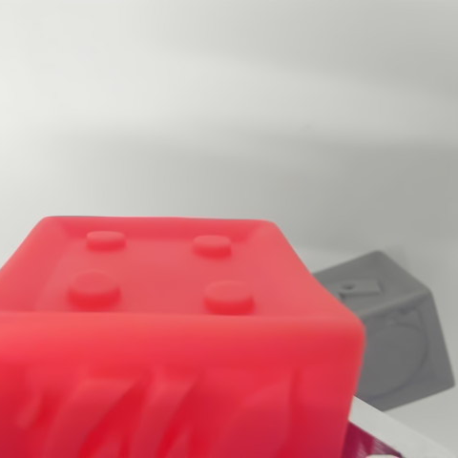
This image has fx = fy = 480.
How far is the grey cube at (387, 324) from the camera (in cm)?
23.7
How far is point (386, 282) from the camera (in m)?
0.235
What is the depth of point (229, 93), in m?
0.241
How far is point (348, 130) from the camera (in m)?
0.246
